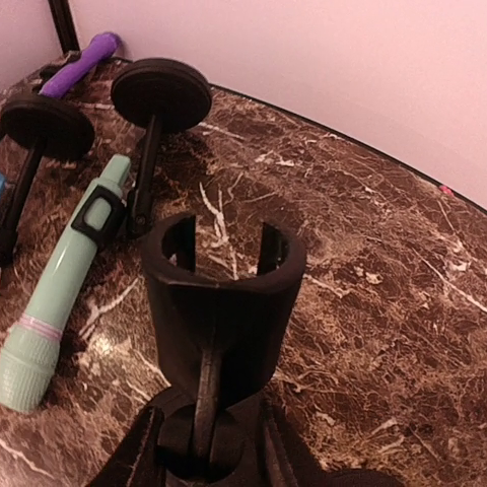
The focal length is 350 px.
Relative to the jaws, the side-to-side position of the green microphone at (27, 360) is 13 cm to the left.
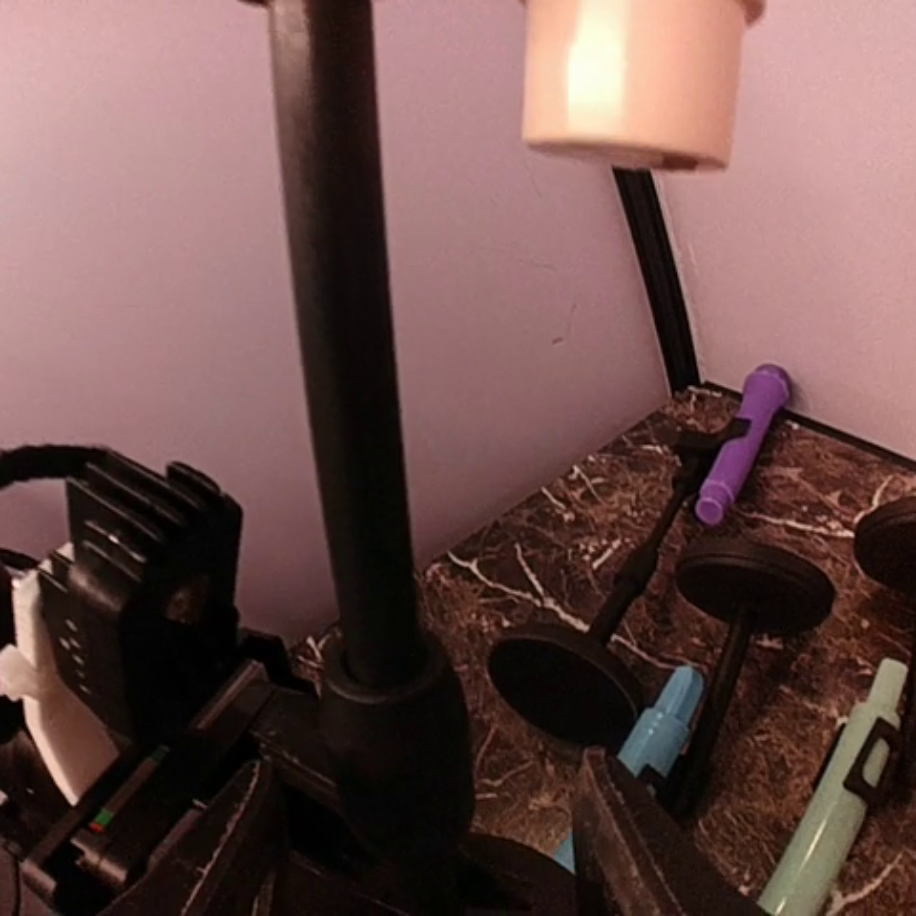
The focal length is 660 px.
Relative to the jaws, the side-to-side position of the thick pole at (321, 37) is 1 cm to the left.
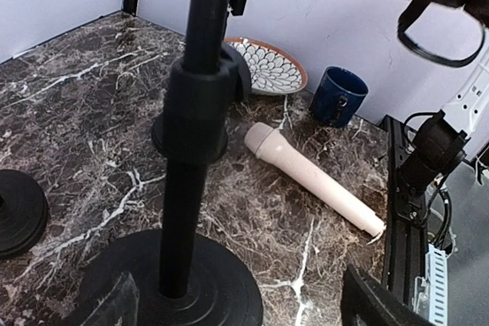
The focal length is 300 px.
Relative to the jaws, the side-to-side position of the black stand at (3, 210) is 24 cm to the left.
